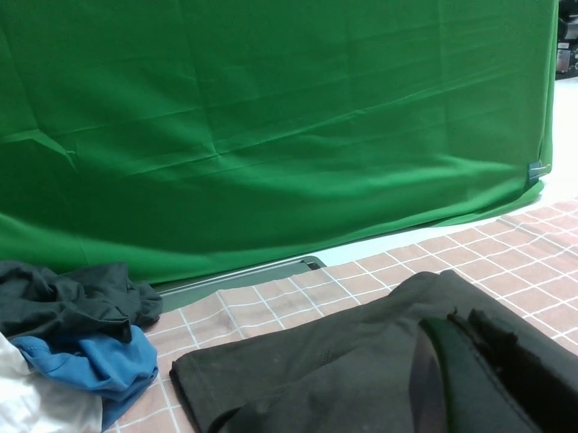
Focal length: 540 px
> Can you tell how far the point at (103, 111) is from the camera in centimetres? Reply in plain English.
From the viewpoint of this photo, the point at (103, 111) is 59.5 cm away.
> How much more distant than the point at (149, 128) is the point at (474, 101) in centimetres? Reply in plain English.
The difference in camera distance, the point at (474, 101) minus the point at (149, 128), is 16.6 cm.
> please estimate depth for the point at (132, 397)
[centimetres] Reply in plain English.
From the viewpoint of this photo, the point at (132, 397) is 49.8 cm away.
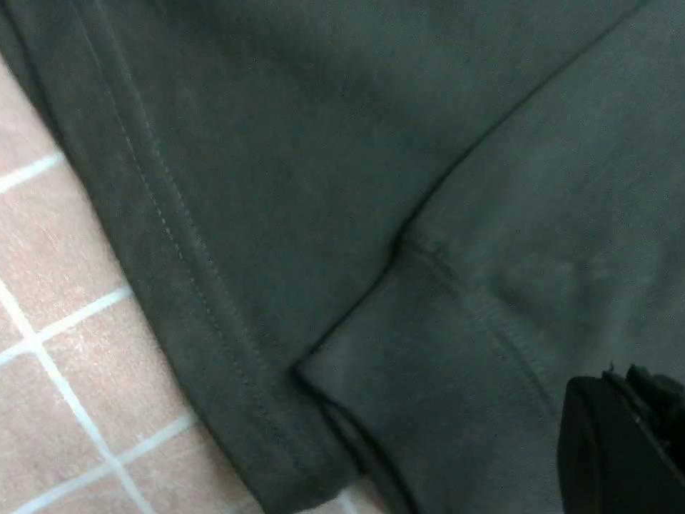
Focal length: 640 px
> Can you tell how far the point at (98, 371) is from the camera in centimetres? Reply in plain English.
From the viewpoint of this photo, the point at (98, 371) is 18.8 cm away.
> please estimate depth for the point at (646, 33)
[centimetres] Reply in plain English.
From the viewpoint of this photo, the point at (646, 33) is 20.6 cm away.
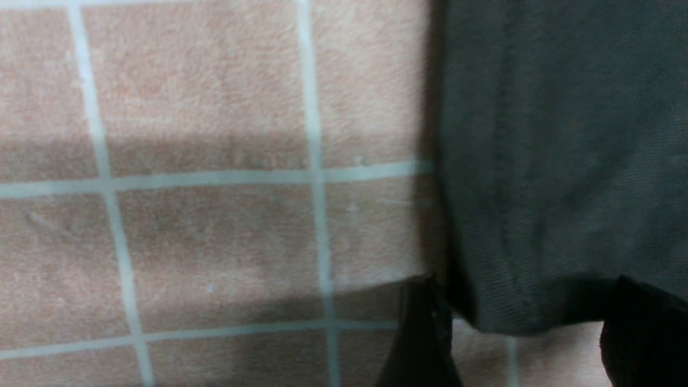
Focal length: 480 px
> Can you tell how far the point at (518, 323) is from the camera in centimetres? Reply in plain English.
From the viewpoint of this photo, the point at (518, 323) is 12.2 cm away.
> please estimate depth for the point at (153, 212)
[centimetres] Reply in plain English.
From the viewpoint of this photo, the point at (153, 212) is 12.0 cm away.
